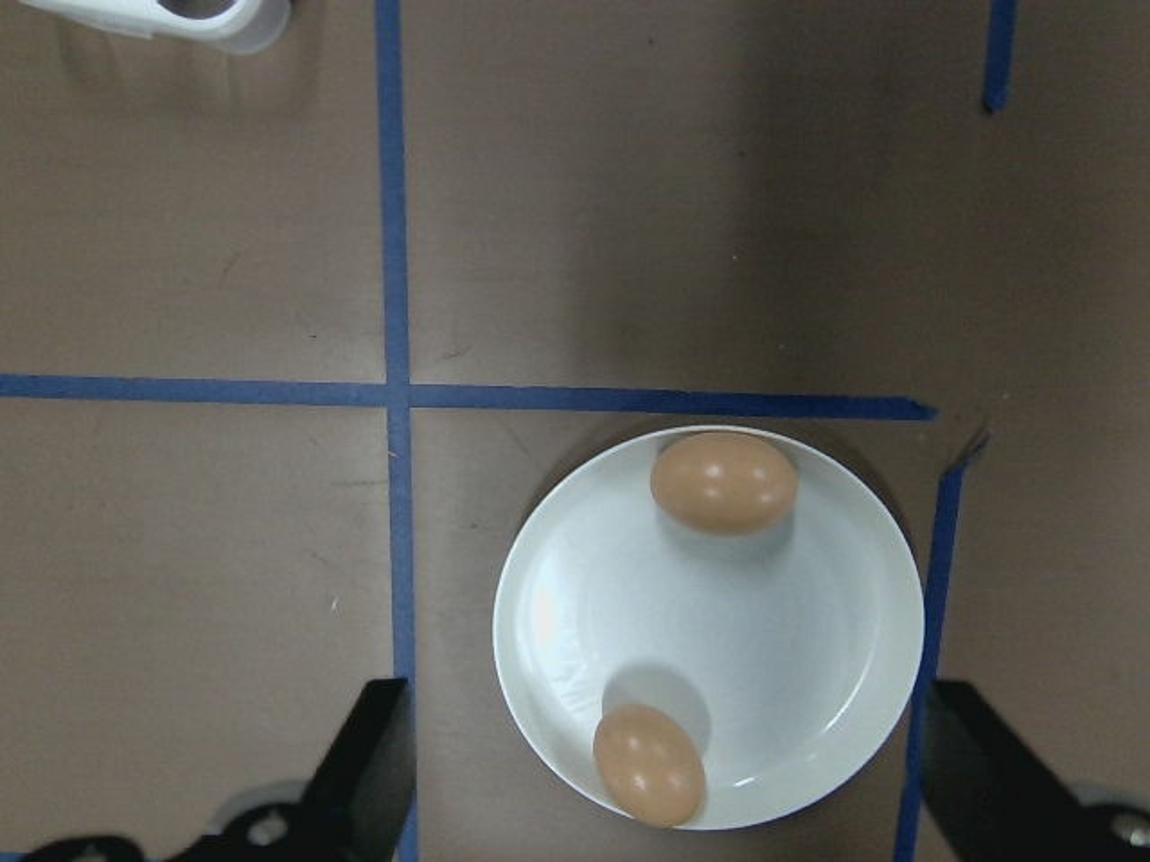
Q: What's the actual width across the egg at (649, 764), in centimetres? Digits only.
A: 4.1
